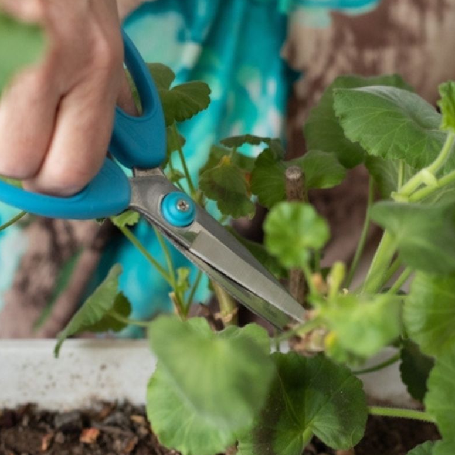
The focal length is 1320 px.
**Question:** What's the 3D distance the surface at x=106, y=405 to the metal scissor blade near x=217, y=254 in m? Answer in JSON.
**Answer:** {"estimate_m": 0.163}

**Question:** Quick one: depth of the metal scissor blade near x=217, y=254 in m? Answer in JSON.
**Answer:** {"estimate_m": 0.581}

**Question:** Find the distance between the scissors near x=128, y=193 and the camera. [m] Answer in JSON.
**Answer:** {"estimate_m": 0.562}

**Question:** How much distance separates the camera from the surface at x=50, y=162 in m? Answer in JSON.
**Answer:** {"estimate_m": 0.531}

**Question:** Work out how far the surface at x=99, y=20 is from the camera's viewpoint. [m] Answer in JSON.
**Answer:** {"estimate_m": 0.524}

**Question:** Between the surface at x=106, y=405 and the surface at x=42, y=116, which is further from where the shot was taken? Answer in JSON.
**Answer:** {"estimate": "surface at x=106, y=405"}

